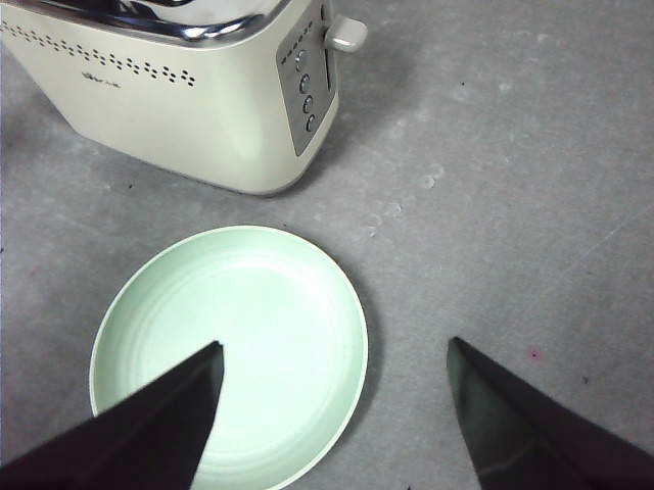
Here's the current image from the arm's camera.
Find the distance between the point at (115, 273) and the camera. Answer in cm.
39.5 centimeters
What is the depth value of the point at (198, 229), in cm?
41.2 centimeters
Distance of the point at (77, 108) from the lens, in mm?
393 millimeters
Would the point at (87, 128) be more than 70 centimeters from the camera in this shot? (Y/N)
N
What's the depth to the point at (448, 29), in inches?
20.3 inches
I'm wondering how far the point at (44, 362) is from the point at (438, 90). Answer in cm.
43.3 centimeters
